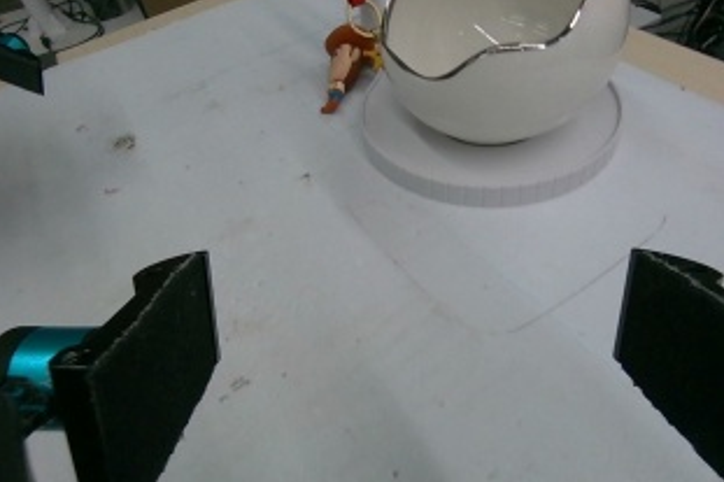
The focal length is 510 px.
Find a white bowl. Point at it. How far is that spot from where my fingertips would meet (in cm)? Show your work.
Where the fingertips would meet: pixel (402, 287), depth: about 11.2 cm
White bowl: pixel (478, 98), depth: about 25.2 cm
Ahead = object depth - fingertip depth = 25.2 - 11.2 = 14.0 cm
Right of the fingertips: about 4.9 cm
Down from the fingertips: about -8.6 cm
Straight-line distance = sqrt(ahead^2 + right^2 + down^2) = sqrt(14.0^2 + 4.9^2 + (-8.6)^2) = 17.1 cm
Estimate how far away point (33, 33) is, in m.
1.962
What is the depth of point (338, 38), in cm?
37.9
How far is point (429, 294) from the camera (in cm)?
25.6
